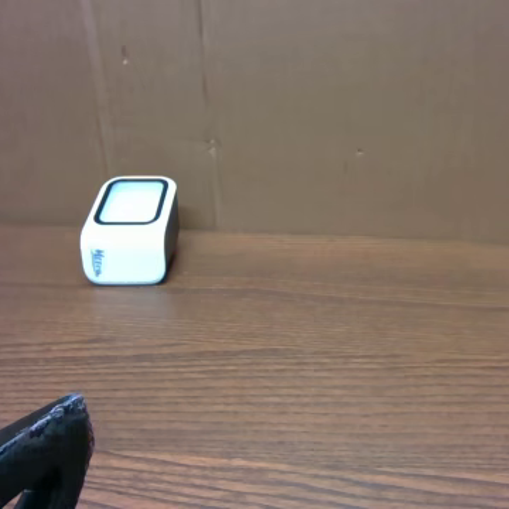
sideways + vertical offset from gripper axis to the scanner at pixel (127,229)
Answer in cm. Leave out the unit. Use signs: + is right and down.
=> [-19.6, 10.8]
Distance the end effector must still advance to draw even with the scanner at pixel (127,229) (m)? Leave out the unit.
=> 0.379
